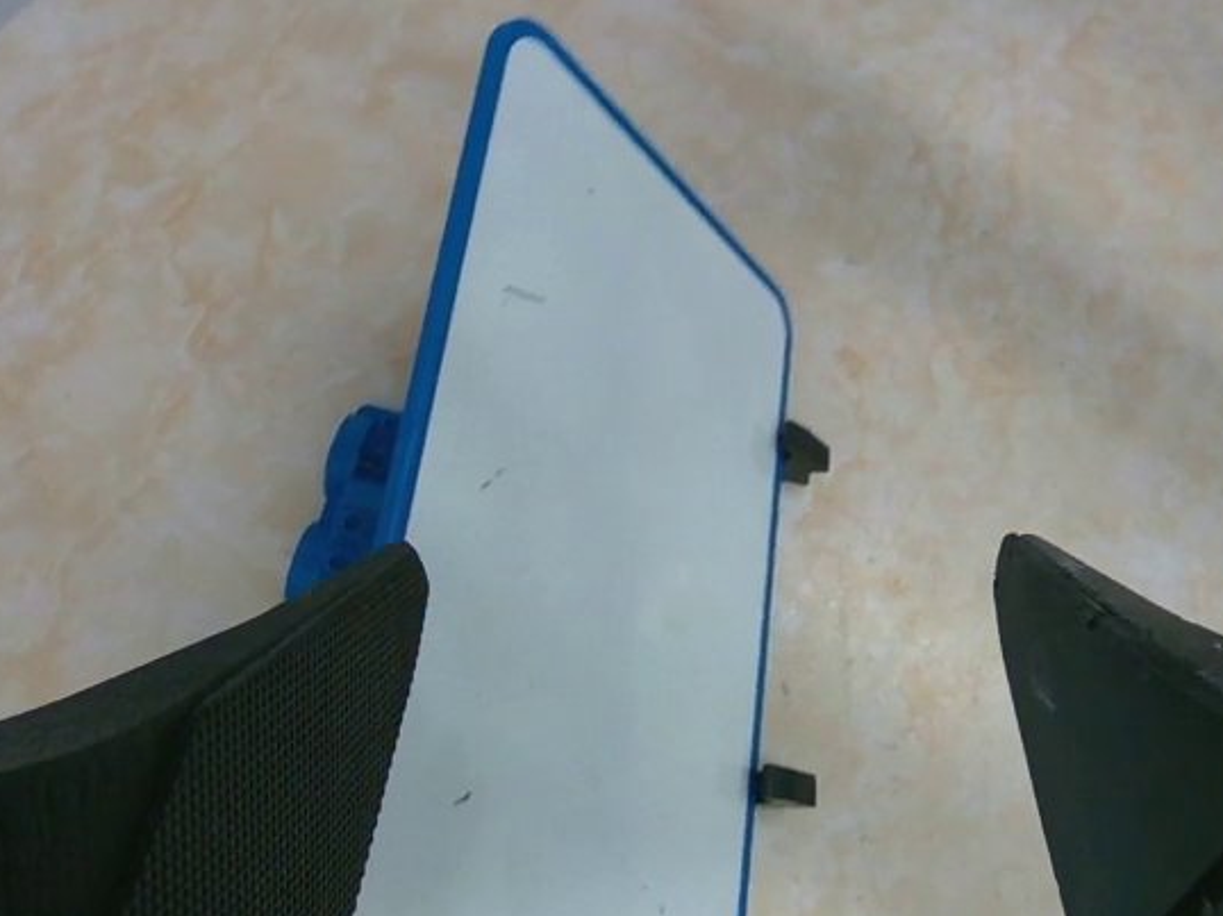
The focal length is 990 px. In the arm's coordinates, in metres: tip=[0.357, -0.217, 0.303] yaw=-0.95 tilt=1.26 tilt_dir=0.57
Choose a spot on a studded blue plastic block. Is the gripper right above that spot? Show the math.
Studded blue plastic block: pixel (348, 485)
Going straight down, the gripper lands at: (617, 705)
Offset right in the image ≈ -0.104 m
Offset up in the image ≈ 0.089 m
Image right, in the arm's axes = (cos(yaw), sin(yaw)) = (cos(-0.95), sin(-0.95)) = (0.582, -0.813)
Image up, in the arm's axes = (-sin(yaw), cos(yaw)) = (0.813, 0.582)
Move = offset right · image right + offset up · image up = -0.104 · (0.582, -0.813) + 0.089 · (0.813, 0.582) = (0.012, 0.136) m
Goal = tip + move = (0.357, -0.217) + (0.012, 0.136) = (0.369, -0.081) m
Distance to move = √(0.012² + 0.136²) = 0.137 m
Lined up (within 0.02 m)? 0.137 ≥ 0.02, so no
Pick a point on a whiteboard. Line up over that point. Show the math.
Whiteboard: pixel (596, 405)
Going straight down, the gripper lands at: (617, 705)
Offset right in the image ≈ -0.013 m
Offset up in the image ≈ 0.090 m
Image right, in the arm's axes = (cos(yaw), sin(yaw)) = (cos(-0.95), sin(-0.95)) = (0.582, -0.813)
Image up, in the arm's axes = (-sin(yaw), cos(yaw)) = (0.813, 0.582)
Move = offset right · image right + offset up · image up = -0.013 · (0.582, -0.813) + 0.090 · (0.813, 0.582) = (0.066, 0.063) m
Goal = tip + move = (0.357, -0.217) + (0.066, 0.063) = (0.423, -0.154) m
Distance to move = √(0.066² + 0.063²) = 0.091 m
Lined up to begin with (within 0.02 m)? 0.091 ≥ 0.02, so no
